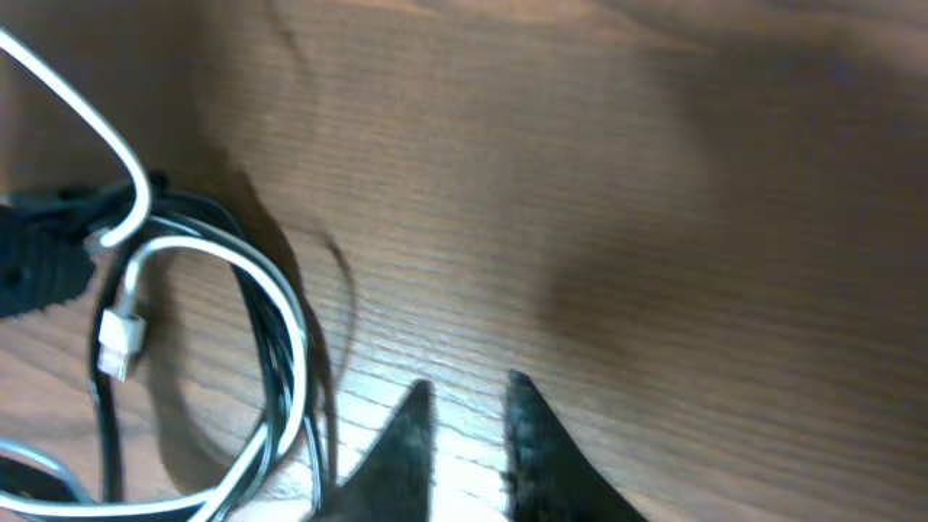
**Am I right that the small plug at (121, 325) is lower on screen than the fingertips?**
No.

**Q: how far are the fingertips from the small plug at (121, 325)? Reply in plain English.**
Distance from the claw tips to the small plug at (121, 325) is estimated at 16.2 cm.

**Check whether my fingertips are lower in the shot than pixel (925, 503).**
No.

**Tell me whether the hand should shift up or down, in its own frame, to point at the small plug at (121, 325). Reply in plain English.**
In gripper coordinates, pointing straight at the small plug at (121, 325) requires the gripper to move down.

